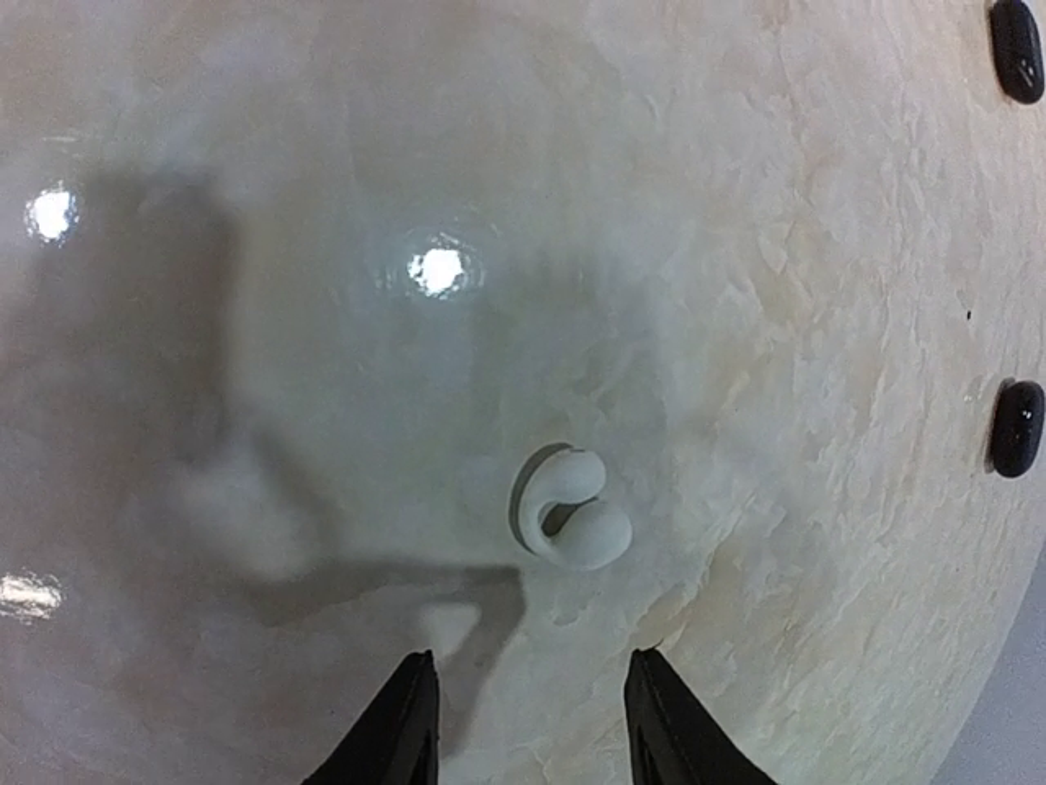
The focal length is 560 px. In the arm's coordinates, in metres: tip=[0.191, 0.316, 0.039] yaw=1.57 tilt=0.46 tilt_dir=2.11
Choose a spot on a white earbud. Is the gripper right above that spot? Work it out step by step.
White earbud: at (594, 538)
Where the gripper would land: (477, 598)
Offset right in the picture ≈ 0.024 m
Offset up in the picture ≈ 0.016 m
Picture right, in the arm's axes = (cos(yaw), sin(yaw)) = (cos(1.57), sin(1.57)) = (0.001, 1.000)
Picture up, in the arm's axes = (-sin(yaw), cos(yaw)) = (-1.000, 0.001)
Move = offset right · picture right + offset up · picture up = 0.024 · (0.001, 1.000) + 0.016 · (-1.000, 0.001) = (-0.016, 0.024) m
Target = tip + move = (0.191, 0.316) + (-0.016, 0.024) = (0.175, 0.340) m
Distance to move = √((-0.016)² + 0.024²) = 0.029 m
Lined up (within 0.02 m)? 0.029 ≥ 0.02, so no
